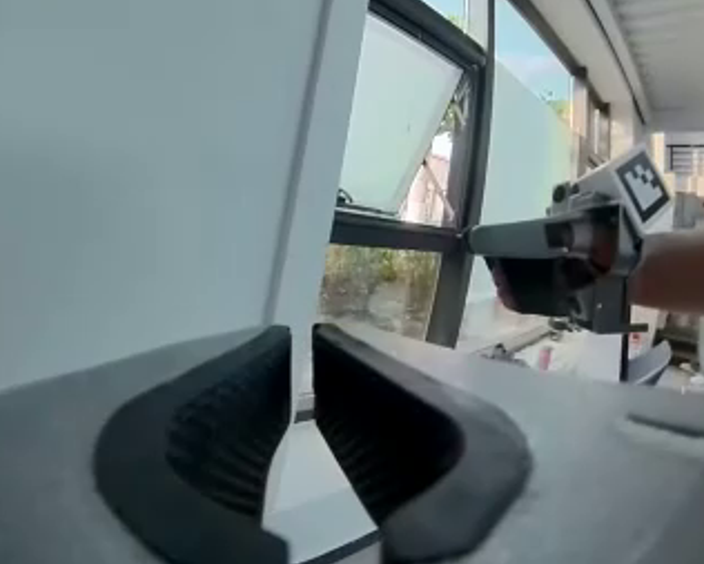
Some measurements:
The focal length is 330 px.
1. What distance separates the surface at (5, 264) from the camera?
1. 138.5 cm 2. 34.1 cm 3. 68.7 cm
2
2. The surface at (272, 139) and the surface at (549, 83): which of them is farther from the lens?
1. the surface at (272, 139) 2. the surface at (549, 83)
2
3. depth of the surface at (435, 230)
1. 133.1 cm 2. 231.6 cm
1
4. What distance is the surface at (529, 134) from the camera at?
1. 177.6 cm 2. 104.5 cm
1
